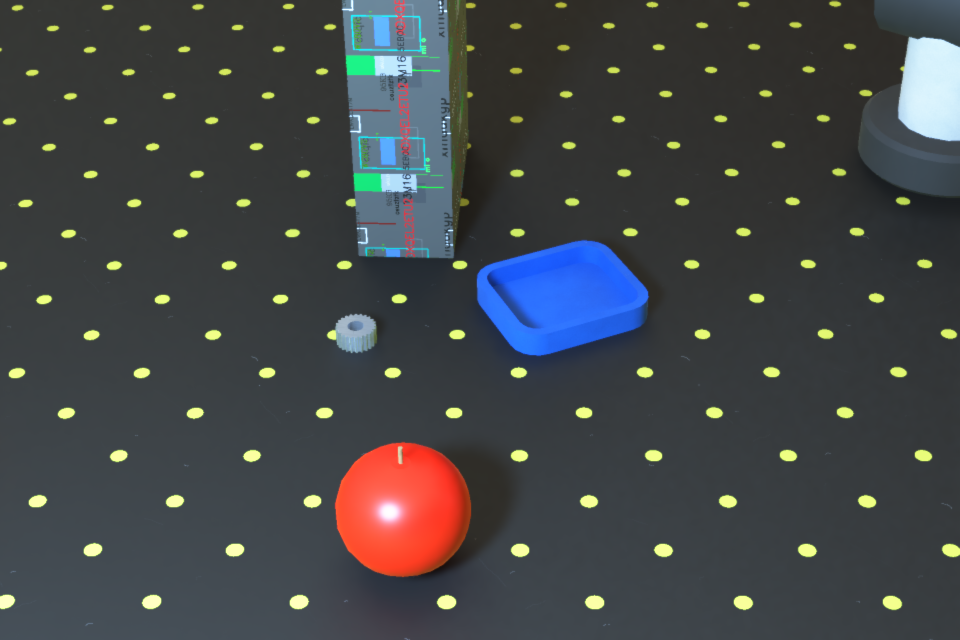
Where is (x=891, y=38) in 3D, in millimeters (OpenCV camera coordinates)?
(343, -234, 1421)

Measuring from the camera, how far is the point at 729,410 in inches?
40.75

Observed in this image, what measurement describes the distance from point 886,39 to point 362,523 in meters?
0.75

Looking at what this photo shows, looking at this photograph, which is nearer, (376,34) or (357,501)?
(357,501)

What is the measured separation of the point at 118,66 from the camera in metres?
1.40

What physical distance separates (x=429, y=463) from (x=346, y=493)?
4.7 centimetres

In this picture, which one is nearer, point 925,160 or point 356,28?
point 356,28

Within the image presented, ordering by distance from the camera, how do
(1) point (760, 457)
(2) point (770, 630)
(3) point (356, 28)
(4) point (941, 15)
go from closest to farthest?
(2) point (770, 630) → (1) point (760, 457) → (3) point (356, 28) → (4) point (941, 15)

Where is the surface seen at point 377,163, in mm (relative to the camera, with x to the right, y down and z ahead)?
(-68, -103, 1126)

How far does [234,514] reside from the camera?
96.6 cm

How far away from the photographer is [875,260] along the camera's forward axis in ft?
3.81

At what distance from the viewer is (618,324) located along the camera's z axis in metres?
1.09

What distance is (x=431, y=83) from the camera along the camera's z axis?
108.8 centimetres

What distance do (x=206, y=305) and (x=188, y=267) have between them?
0.05m

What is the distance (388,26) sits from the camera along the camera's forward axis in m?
1.07

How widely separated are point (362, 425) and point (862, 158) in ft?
1.51

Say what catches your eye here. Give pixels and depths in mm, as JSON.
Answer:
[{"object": "tray", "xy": [561, 297], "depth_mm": 1126}]

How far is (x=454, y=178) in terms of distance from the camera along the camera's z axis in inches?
45.60
